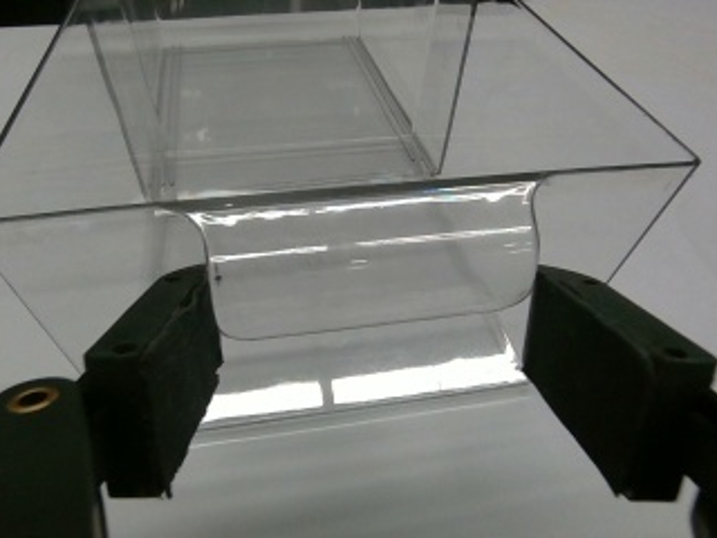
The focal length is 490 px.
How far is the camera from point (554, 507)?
0.494 ft

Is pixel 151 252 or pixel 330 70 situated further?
pixel 330 70

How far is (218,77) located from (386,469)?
0.278 metres

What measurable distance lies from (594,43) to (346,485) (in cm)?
40.8

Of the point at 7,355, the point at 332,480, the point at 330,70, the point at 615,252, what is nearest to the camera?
the point at 615,252

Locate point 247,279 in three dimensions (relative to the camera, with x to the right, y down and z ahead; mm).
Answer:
(-18, 2, 77)

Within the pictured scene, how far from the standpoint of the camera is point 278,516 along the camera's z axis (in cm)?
14.3

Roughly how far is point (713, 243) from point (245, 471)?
235mm

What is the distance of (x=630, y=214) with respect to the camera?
0.311 ft

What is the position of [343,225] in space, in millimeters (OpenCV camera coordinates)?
(-2, -7, 76)

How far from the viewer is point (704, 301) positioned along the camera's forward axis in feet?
0.703

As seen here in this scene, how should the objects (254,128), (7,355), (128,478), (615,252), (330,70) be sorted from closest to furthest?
1. (128,478)
2. (615,252)
3. (7,355)
4. (254,128)
5. (330,70)

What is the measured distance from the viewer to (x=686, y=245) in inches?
9.40

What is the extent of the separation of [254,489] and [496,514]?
0.074 metres

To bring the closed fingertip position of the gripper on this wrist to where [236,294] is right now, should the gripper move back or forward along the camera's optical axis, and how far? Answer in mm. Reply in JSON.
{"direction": "back", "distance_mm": 36}

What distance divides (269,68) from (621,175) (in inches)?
11.76

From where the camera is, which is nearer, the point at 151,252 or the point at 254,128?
the point at 151,252

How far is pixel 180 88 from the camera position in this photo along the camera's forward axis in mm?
310

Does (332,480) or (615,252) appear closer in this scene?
(615,252)

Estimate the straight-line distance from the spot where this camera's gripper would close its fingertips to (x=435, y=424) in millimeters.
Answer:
73

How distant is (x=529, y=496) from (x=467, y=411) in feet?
0.104

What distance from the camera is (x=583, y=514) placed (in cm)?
15.0

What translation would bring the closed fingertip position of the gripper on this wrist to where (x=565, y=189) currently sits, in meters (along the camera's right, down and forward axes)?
(0.033, -0.021, -0.029)

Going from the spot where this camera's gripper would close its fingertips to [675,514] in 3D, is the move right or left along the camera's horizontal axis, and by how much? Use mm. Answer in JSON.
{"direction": "right", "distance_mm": 92}

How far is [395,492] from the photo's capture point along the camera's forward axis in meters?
0.150

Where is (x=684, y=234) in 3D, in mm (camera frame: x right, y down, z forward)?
(157, -17, 244)

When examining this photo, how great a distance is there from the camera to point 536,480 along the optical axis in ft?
0.511
